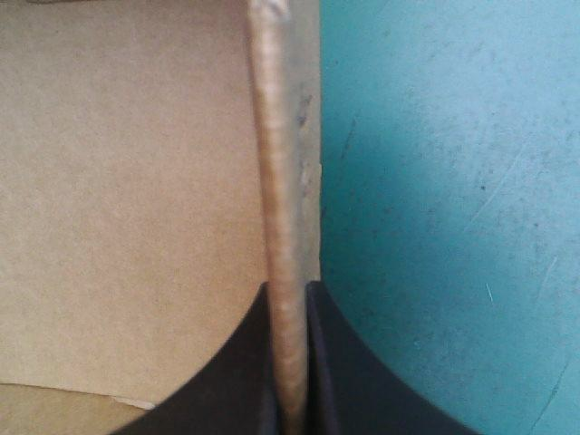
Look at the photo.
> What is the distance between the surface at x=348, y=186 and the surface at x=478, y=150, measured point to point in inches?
The distance of the surface at x=348, y=186 from the surface at x=478, y=150 is about 2.9 inches.
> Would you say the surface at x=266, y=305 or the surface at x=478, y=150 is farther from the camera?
In this photo, of the surface at x=266, y=305 and the surface at x=478, y=150, the more distant one is the surface at x=478, y=150.
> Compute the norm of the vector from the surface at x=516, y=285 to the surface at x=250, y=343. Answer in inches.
distance from the surface at x=516, y=285 to the surface at x=250, y=343 is roughly 7.6 inches
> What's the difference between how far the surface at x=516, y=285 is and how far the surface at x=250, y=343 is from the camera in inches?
The additional distance from the camera to the surface at x=516, y=285, beyond the surface at x=250, y=343, is 5.8 inches.
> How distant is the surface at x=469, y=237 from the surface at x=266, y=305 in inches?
The surface at x=266, y=305 and the surface at x=469, y=237 are 6.8 inches apart.
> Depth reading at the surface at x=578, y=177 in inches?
Measured from the camera, the surface at x=578, y=177 is 8.9 inches away.
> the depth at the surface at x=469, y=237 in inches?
The surface at x=469, y=237 appears at a camera distance of 9.5 inches.
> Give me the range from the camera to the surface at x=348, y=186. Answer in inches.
The surface at x=348, y=186 has a depth from the camera of 10.6 inches.
